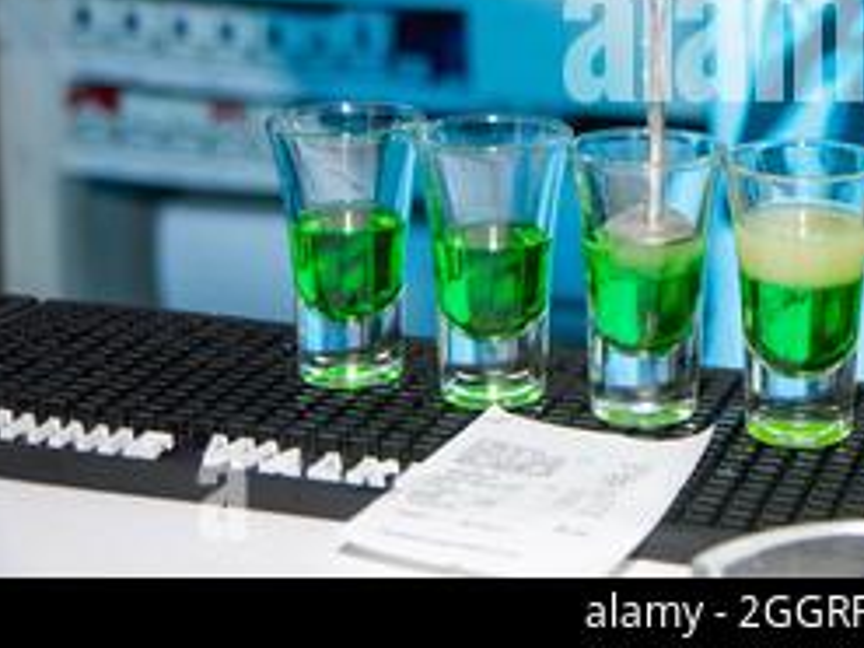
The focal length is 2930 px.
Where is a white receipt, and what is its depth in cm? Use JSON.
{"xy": [526, 502], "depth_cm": 75.9}
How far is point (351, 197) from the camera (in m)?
0.841
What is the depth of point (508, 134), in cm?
84.9
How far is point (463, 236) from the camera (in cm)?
82.5
